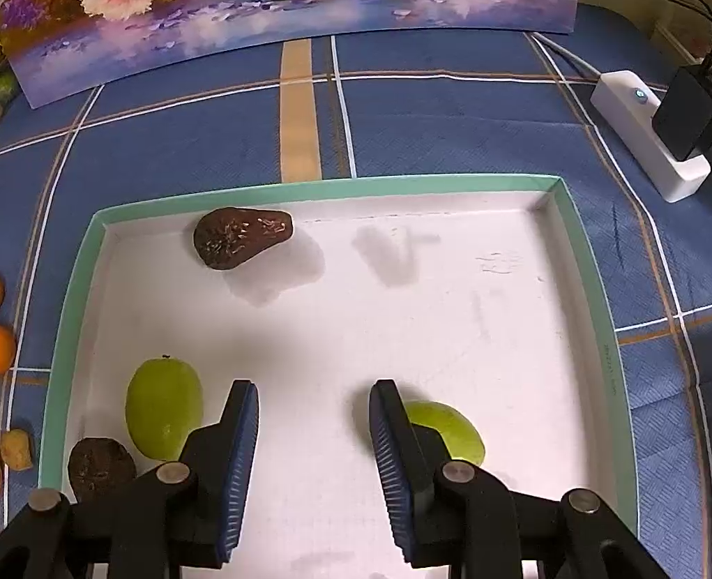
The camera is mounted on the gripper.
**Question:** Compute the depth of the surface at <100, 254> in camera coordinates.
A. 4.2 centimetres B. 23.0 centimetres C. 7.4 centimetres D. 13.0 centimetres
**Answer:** B

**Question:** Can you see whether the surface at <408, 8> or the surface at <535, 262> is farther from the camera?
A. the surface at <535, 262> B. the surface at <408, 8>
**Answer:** B

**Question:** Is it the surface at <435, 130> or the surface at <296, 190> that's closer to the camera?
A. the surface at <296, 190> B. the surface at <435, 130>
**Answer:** A

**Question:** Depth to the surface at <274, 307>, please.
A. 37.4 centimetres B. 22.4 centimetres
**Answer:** B

